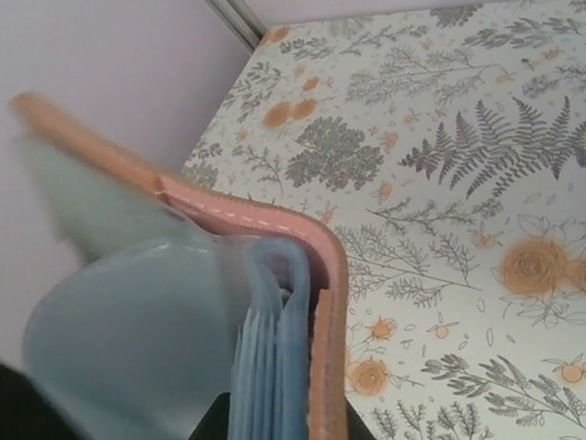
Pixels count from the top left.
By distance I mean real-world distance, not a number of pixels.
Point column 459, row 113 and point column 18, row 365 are 581 millimeters apart.
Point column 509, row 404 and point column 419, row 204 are 180 millimeters apart.
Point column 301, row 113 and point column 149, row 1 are 255 millimeters apart.
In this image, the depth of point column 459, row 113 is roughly 490 millimeters.
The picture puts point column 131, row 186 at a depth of 101 millimeters.
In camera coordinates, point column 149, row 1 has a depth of 682 millimeters.
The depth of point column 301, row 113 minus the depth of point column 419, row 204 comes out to 161 millimeters.
